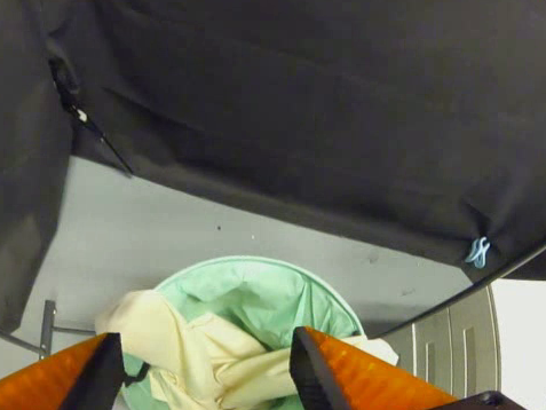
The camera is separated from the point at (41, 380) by 9.3 cm.
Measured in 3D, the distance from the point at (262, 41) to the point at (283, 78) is 10.3 cm.
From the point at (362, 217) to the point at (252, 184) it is 35.2 cm.
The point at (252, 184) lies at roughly 102.8 cm from the camera.
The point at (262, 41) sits 67.4 cm from the camera.
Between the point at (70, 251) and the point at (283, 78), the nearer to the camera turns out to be the point at (283, 78).
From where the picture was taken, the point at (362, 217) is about 108.9 cm away.
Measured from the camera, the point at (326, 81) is 73.4 cm away.
